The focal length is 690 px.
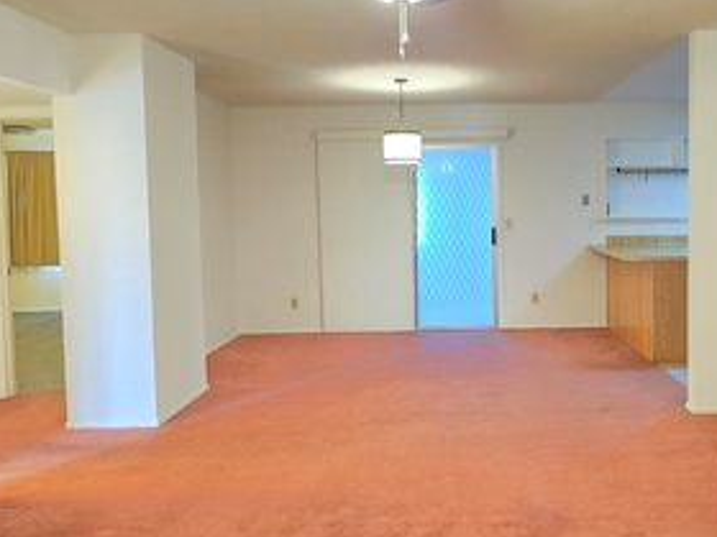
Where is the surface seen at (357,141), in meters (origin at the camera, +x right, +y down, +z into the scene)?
(0.04, -1.32, 7.06)

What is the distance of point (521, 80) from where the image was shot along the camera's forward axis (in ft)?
17.8

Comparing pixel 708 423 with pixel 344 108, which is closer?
pixel 708 423

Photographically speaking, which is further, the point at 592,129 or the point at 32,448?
the point at 592,129

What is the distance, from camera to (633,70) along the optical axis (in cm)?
493

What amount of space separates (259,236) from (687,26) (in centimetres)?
475

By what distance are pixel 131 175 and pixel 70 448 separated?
61.3 inches

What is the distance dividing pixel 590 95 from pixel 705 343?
122 inches

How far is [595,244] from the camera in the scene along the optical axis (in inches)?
265

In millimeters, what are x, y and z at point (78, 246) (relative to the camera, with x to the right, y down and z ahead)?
(-1592, -146, 4338)

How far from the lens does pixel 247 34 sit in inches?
158

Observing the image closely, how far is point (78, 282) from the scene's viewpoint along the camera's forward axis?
14.2ft

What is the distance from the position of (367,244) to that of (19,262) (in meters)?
4.30

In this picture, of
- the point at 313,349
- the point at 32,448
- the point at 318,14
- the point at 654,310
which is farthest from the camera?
the point at 313,349

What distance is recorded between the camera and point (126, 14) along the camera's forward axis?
145 inches

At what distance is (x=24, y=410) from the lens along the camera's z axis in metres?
4.98

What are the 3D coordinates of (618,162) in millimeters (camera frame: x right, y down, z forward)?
(2701, -1107, 6687)

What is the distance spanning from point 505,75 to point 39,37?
123 inches

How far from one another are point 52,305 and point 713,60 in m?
8.05

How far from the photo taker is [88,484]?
3549 millimetres

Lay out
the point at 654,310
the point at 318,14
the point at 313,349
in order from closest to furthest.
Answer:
the point at 318,14 → the point at 654,310 → the point at 313,349

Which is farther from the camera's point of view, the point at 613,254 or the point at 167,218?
the point at 613,254

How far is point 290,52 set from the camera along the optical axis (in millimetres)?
4458
